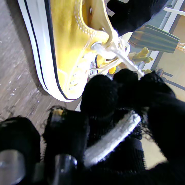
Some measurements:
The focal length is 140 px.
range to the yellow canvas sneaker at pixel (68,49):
14.0 cm
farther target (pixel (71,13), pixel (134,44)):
pixel (134,44)
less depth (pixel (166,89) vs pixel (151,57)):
pixel (166,89)
